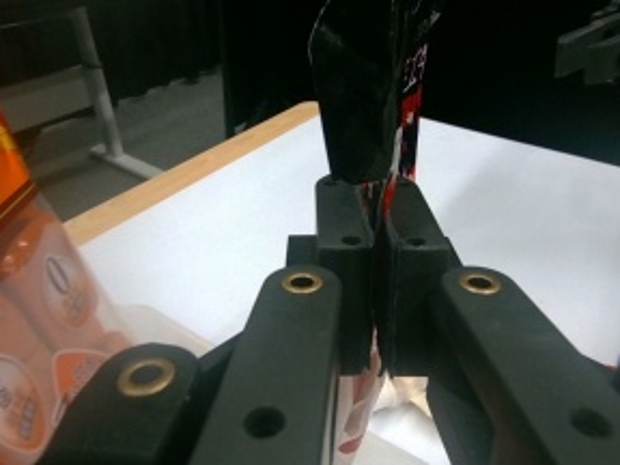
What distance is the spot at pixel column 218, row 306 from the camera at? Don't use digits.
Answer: Fifteen inches.
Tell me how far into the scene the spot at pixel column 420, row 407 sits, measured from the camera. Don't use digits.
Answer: Eleven inches.
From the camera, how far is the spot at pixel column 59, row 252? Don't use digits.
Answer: Nine inches.
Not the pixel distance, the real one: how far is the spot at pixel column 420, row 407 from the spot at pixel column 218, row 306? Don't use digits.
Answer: Seven inches.
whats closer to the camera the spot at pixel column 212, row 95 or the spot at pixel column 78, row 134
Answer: The spot at pixel column 78, row 134.
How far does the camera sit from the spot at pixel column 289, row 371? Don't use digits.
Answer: Two inches.
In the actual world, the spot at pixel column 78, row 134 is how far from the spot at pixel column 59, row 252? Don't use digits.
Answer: Eighty-six inches.
